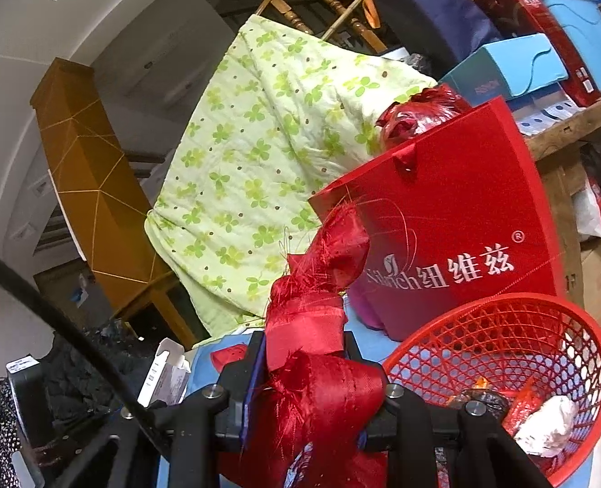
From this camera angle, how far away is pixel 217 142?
4.101 ft

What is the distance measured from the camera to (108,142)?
1369 millimetres

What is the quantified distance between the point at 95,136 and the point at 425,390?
6.291ft

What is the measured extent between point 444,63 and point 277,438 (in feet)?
2.397

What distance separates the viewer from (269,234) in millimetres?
1241

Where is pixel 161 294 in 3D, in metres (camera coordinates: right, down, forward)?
(-0.686, 0.241, 1.239)

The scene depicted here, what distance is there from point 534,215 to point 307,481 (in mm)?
279

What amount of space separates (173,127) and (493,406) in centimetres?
418.5

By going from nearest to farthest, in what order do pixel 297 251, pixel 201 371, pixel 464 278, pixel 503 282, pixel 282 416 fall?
pixel 282 416, pixel 503 282, pixel 464 278, pixel 201 371, pixel 297 251

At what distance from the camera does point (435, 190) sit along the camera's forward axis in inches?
10.00

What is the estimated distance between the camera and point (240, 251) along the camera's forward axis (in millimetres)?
1256

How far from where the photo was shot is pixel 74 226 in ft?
4.013

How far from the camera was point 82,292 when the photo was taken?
358.5 cm

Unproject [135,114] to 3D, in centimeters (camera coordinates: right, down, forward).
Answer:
(-191.7, -156.1, 259.8)

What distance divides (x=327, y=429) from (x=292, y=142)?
0.995m

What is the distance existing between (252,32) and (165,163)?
326.6cm

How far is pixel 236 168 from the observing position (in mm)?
1241

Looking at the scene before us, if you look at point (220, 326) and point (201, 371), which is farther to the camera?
point (220, 326)

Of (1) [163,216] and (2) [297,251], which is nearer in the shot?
(2) [297,251]

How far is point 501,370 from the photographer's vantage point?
250mm

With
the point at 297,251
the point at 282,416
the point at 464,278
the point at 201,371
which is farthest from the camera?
the point at 297,251

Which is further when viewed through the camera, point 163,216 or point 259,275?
point 163,216

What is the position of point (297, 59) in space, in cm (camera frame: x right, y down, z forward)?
(-1.2, -73.8, 93.6)
